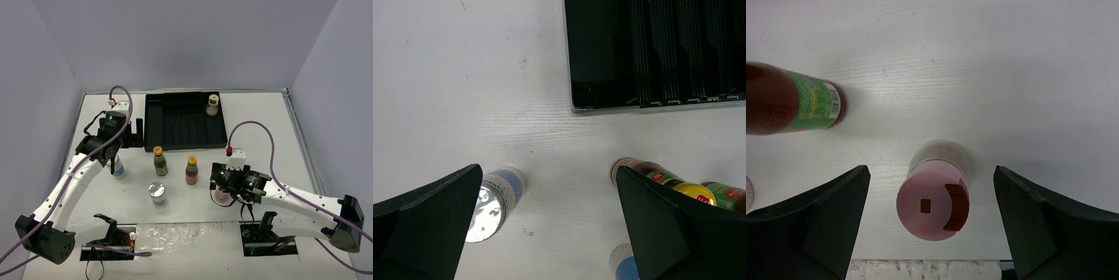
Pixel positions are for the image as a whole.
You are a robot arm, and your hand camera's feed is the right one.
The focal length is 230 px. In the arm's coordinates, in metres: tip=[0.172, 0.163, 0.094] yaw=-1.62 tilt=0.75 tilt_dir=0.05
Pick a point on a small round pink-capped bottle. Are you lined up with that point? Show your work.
Small round pink-capped bottle: pixel (932, 205)
Where the gripper would land if lowered straight down: (930, 171)
Error right in the image ≈ 0.003 m
Error up in the image ≈ -0.019 m
Image right, in the arm's axes = (cos(yaw), sin(yaw)) = (cos(-1.62), sin(-1.62)) = (-0.049, -0.999)
Image up, in the arm's axes = (-sin(yaw), cos(yaw)) = (0.999, -0.049)
Move = error right * image right + error up * image up = 0.003 * (-0.049, -0.999) + (-0.019) * (0.999, -0.049) = (-0.019, -0.002) m
Goal = tip + move = (0.172, 0.163) + (-0.019, -0.002) = (0.153, 0.161) m
Distance to move = sqrt((-0.019)^2 + (-0.002)^2) = 0.019 m
Lined up (within 0.02 m)? 0.019 < 0.02, so yes
